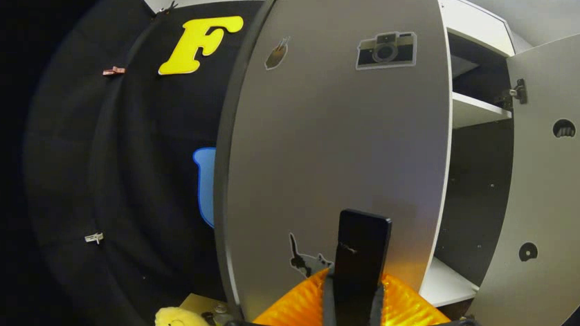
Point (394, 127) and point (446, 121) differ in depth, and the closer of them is point (446, 121).
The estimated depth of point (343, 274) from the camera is 109 mm.
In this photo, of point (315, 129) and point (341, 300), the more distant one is point (315, 129).
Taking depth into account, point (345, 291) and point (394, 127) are 124 mm apart.
